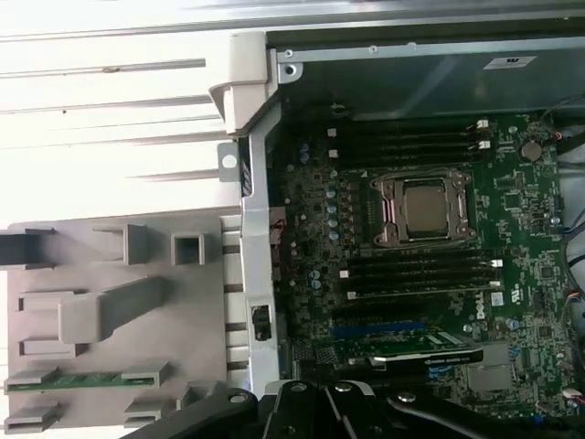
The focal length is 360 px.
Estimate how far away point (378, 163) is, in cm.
36.2
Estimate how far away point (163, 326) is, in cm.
36.2
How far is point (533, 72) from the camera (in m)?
0.273
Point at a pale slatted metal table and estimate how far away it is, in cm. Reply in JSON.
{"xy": [109, 91], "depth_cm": 37.6}
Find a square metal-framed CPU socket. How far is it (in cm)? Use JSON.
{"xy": [422, 208], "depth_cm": 35.6}
